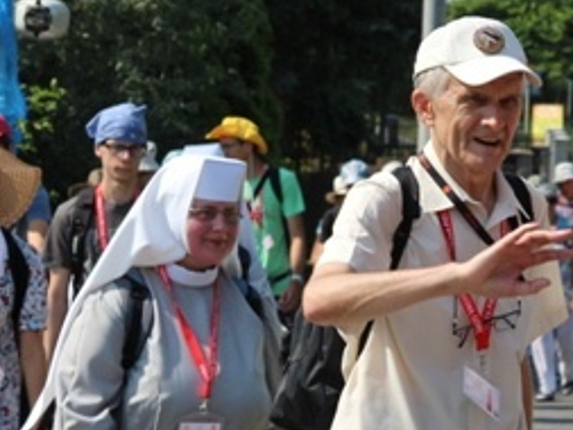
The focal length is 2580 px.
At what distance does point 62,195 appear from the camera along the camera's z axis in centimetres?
2510

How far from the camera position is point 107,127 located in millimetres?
10735

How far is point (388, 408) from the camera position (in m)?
5.68

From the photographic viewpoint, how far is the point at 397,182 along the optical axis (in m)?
5.73

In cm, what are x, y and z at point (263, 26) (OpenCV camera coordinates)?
(-27, -226, 3088)

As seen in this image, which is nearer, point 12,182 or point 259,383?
point 259,383

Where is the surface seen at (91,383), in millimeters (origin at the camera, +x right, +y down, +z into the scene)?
(-471, 409, 6237)

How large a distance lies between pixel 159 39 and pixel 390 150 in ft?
79.5

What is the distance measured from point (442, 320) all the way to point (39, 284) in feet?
11.9

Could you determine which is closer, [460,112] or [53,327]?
[460,112]

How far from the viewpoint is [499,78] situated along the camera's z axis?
5.63 metres

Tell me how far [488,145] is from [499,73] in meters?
0.18

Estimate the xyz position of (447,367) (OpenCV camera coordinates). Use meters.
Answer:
(0.35, 0.33, 5.67)

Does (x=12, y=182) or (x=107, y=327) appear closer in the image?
(x=107, y=327)

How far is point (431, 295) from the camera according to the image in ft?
17.2

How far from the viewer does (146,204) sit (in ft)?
21.0

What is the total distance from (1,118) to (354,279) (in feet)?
15.7

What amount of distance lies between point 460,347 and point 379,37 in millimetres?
37058

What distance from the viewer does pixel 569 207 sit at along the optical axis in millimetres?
24490

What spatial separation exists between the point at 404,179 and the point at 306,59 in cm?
3657

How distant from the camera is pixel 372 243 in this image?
18.4 ft
